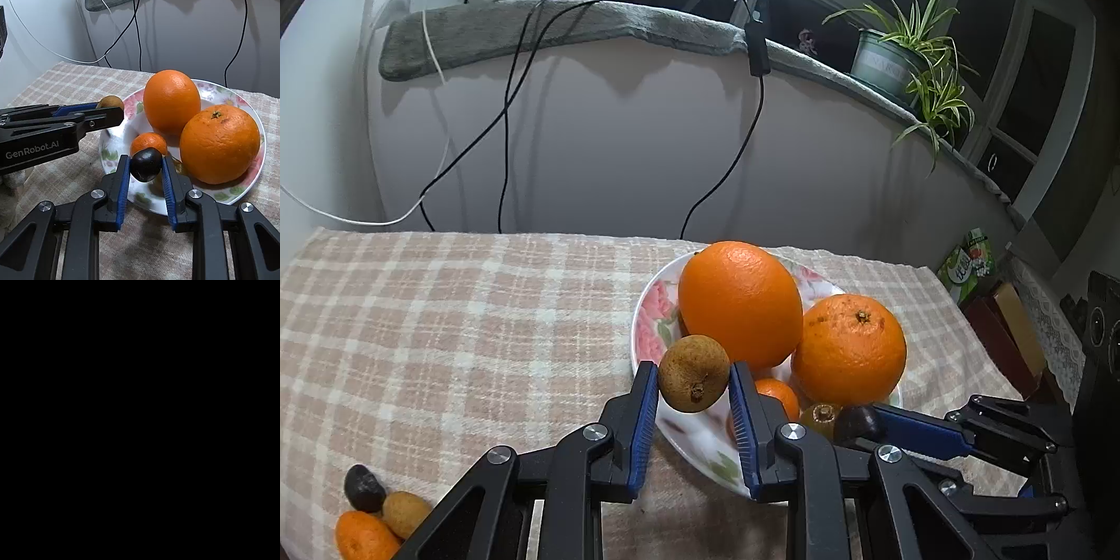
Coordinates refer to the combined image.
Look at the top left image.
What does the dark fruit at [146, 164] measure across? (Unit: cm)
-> 2.5 centimeters
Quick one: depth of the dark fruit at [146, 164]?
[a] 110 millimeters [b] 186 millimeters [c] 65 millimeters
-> a
